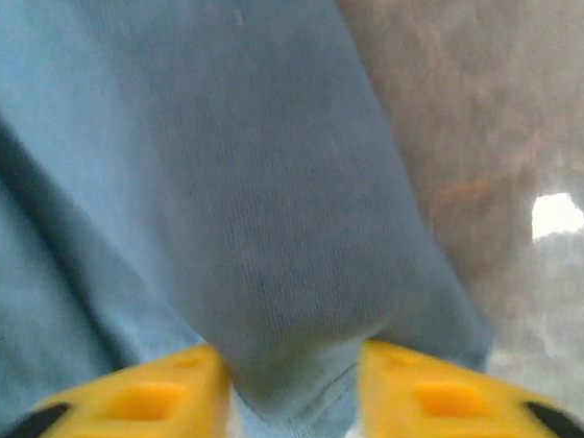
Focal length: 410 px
how far away is the point at (551, 110) from the camera in this shot
A) 2.7 inches
B) 4.8 inches
A
How far is the point at (552, 148) from the shirt at pixel (269, 229)?
A) 3.0 inches
B) 1.5 inches
C) 2.1 inches
D) 1.1 inches
C
From where this photo was taken, how far away is the shirt at pixel (269, 229)?
A) 0.9 inches
B) 1.7 inches
C) 3.2 inches
C
Checking: how far is the point at (245, 22) from my camera right now?
A) 4.4 inches
B) 2.8 inches
C) 6.9 inches
B
What distance is the point at (257, 429) from the camera at?
A) 1.9 inches
B) 4.0 inches
C) 2.7 inches
D) 5.9 inches
B
Would you say the point at (461, 22) is behind the point at (108, 325), depth-wise, from the camera's view?
A) No
B) Yes
A
How much distance separates the camera from the point at (552, 148)?
A) 1.3 inches
B) 2.8 inches
C) 0.3 inches
D) 0.6 inches
B
From the camera, how far is the point at (454, 89)?
A) 1.8 inches
B) 2.8 inches
C) 1.2 inches
B
